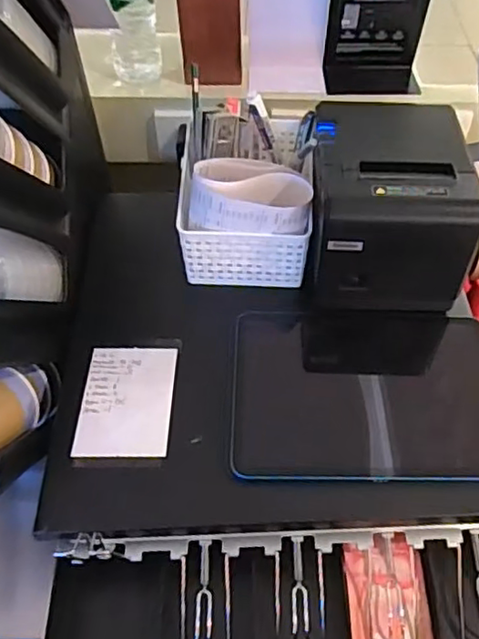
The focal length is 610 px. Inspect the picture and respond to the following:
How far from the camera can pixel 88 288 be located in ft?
2.60

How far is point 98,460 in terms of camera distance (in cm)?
51.8

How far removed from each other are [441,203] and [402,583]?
327 millimetres

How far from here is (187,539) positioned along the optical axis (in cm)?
50.4

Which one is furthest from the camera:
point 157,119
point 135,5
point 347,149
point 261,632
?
point 157,119

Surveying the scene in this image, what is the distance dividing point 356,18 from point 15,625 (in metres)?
0.83

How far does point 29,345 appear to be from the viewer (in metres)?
0.59

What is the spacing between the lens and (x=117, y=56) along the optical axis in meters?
0.81

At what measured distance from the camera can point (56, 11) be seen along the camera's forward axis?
1.998 feet

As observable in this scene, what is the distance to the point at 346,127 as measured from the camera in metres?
0.59

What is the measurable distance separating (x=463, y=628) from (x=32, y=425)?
414 millimetres

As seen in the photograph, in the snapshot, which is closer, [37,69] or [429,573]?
[429,573]

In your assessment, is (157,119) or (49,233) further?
(157,119)

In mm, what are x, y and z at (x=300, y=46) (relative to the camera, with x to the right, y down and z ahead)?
(82, -358, 807)

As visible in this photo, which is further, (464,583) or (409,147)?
(409,147)

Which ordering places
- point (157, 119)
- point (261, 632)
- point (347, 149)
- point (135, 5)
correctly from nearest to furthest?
point (261, 632) < point (347, 149) < point (135, 5) < point (157, 119)

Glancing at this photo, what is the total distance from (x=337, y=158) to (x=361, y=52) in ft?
1.13

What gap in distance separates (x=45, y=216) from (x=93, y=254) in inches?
7.27

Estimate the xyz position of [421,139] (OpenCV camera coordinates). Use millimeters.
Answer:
(174, -172, 576)

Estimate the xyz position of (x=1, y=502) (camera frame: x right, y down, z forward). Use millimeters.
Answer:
(-261, 201, 673)

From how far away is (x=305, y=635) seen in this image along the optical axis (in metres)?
0.47

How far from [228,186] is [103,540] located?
33.1 cm

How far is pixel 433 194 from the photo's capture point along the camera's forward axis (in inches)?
20.61
